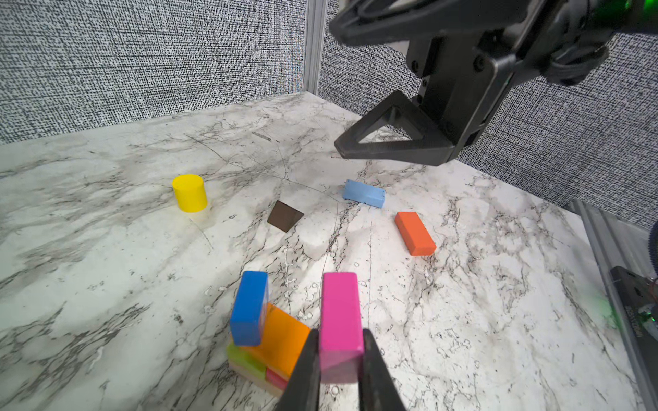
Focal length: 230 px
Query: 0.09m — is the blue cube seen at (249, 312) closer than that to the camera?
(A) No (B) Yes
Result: (A)
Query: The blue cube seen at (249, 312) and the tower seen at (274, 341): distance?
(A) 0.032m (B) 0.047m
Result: (A)
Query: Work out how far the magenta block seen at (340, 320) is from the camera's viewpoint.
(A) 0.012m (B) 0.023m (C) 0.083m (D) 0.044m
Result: (C)
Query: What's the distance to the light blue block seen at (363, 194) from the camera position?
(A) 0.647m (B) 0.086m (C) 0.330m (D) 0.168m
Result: (C)
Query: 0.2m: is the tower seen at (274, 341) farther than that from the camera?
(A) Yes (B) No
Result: (B)
